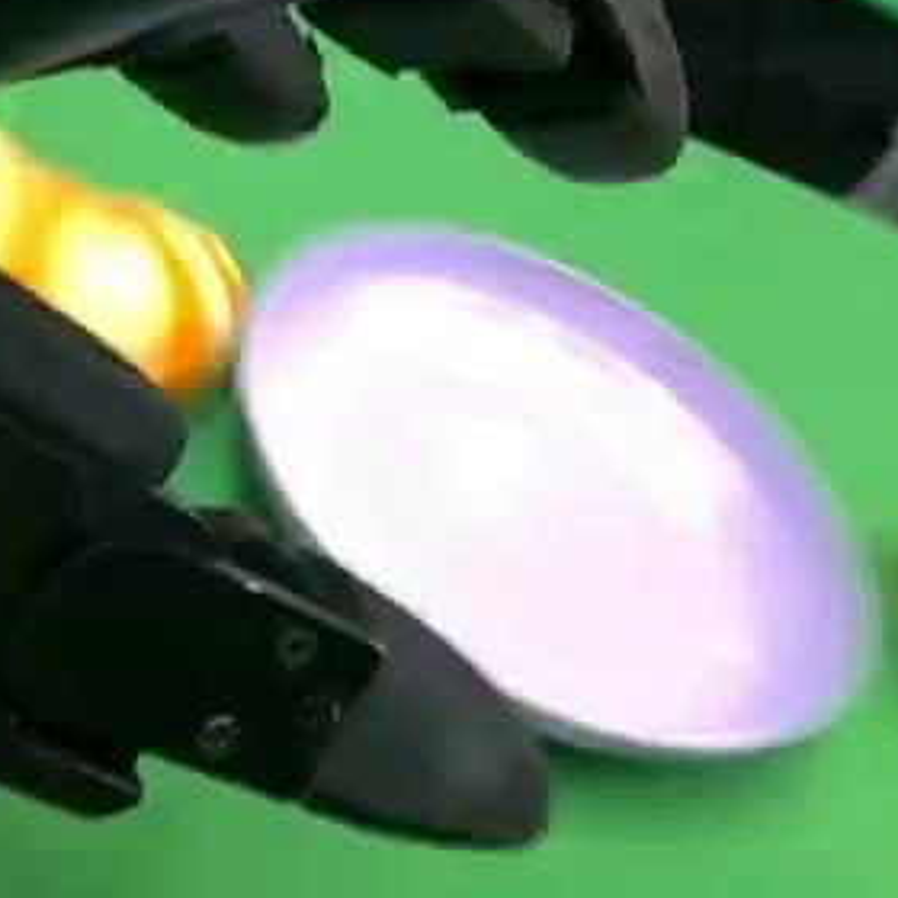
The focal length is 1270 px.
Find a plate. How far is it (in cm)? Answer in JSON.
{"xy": [479, 428], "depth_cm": 38.7}
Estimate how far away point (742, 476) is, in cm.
41.3
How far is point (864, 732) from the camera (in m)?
0.353
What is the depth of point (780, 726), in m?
0.310
